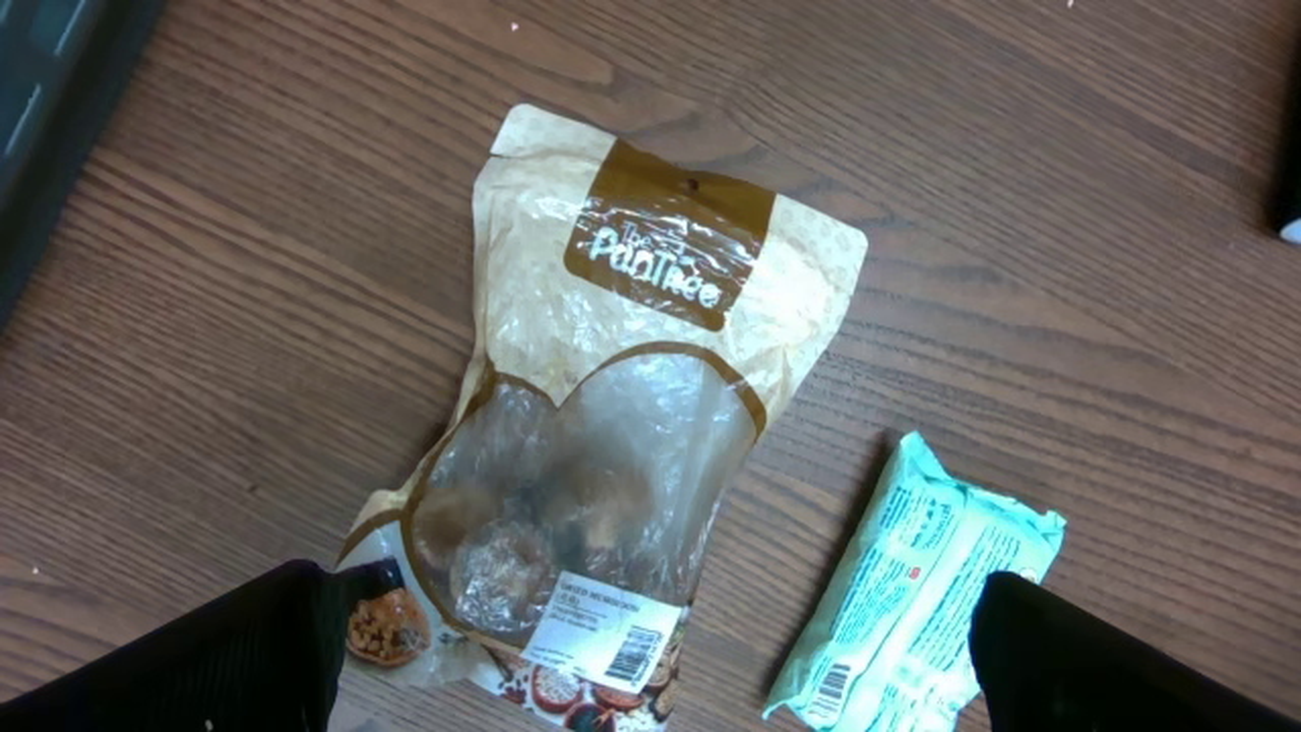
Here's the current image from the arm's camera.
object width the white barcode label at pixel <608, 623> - 0.05 meters
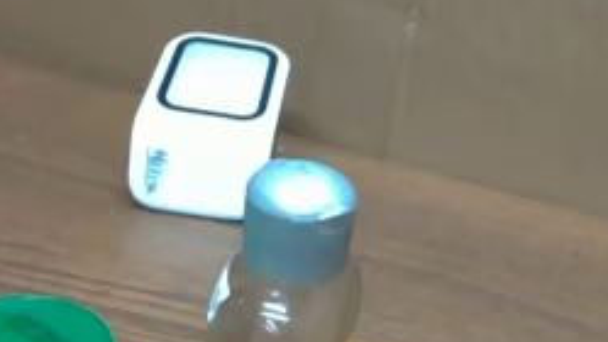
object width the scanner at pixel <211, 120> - 0.09 meters
